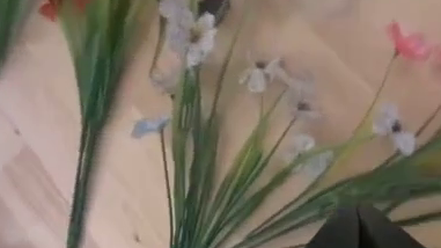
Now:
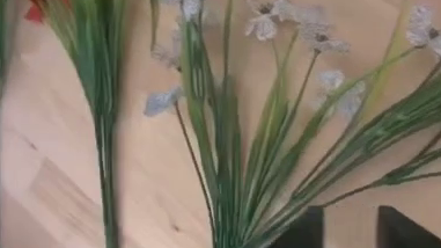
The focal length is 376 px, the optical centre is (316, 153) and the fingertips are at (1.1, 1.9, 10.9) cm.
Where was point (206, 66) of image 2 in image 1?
[197, 102]
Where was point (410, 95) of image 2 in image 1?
[367, 173]
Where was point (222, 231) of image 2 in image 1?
out of view
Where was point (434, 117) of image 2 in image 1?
[383, 198]
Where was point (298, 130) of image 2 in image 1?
[266, 177]
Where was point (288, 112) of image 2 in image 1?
[261, 160]
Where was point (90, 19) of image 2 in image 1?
[101, 31]
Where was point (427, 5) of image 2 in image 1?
[397, 102]
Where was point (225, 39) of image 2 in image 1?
[219, 79]
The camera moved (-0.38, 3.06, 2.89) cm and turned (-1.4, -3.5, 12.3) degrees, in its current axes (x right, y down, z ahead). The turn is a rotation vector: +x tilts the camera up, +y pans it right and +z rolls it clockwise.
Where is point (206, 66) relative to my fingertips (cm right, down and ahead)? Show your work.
Same point in image 1: (197, 102)
Lens distortion: small
With the camera's turn undone = (197, 102) rotated by (1.4, 3.5, -12.3) degrees = (212, 117)
Disparity in y = 117 - 66 = 51 px
Pixels from centre = 117 - 153 = -36 px
Depth = (focal length * move down - pixels from centre * move ahead) / disparity = (376 * 3.06 - (-36) * 2.89) / 51 = (1150.56 - (-104.04)) / 51 = 1254.6 / 51 = 24.6 cm
Right of the camera = (x - centre x) * depth / focal length = (206 - 316) * 24.6 / 376 = -7.2 cm
Down from the camera = (y - centre y) * depth / focal length = (66 - 153) * 24.6 / 376 = -5.7 cm
From the fingertips = (right, down, depth) - fingertips = (-7.2, -5.7, 24.6) - (1.1, 1.9, 10.9) = (-8.3, -7.6, 13.7) cm
Between the fingers? no
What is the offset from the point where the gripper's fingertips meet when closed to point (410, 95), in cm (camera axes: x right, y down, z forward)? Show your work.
Same point in image 1: (367, 173)
Lens distortion: small
With the camera's turn undone = (367, 173) rotated by (1.4, 3.5, -12.3) degrees = (393, 150)
Disparity in y = 150 - 95 = 55 px
Pixels from centre = 150 - 153 = -3 px
Depth = (focal length * move down - pixels from centre * move ahead) / disparity = (376 * 3.06 - (-3) * 2.89) / 55 = (1150.56 - (-8.67)) / 55 = 1159.23 / 55 = 21.1 cm
Right of the camera = (x - centre x) * depth / focal length = (410 - 316) * 21.1 / 376 = 5.3 cm
Down from the camera = (y - centre y) * depth / focal length = (95 - 153) * 21.1 / 376 = -3.3 cm
From the fingertips = (right, down, depth) - fingertips = (5.3, -3.3, 21.1) - (1.1, 1.9, 10.9) = (4.2, -5.2, 10.2) cm
Between the fingers? no
